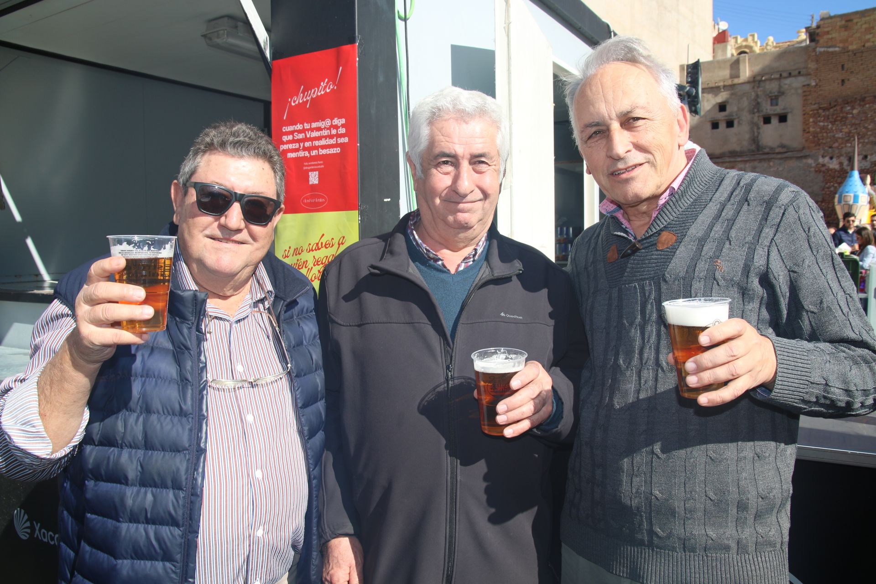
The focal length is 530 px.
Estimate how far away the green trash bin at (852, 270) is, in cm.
559.0
